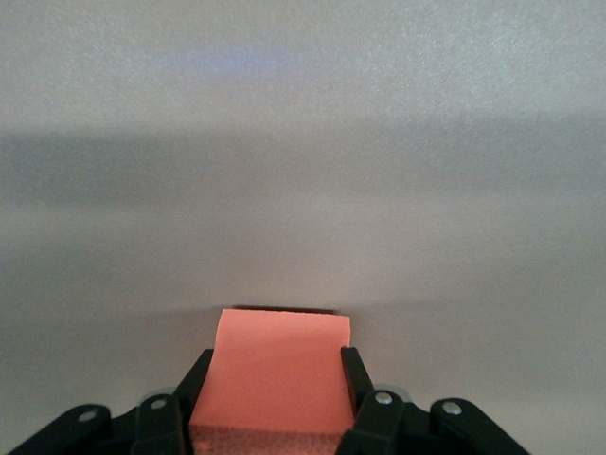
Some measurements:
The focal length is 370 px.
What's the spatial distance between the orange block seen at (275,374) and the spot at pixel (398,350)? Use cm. about 7.5 cm
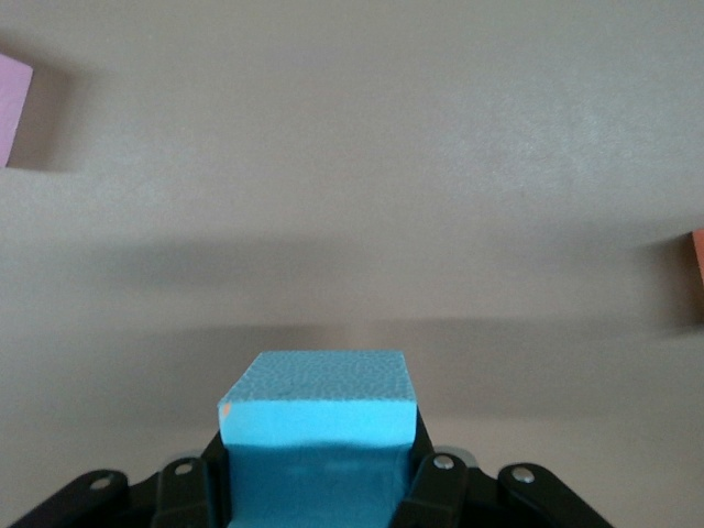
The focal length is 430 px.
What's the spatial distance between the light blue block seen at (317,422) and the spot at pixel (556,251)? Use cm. about 19.4 cm
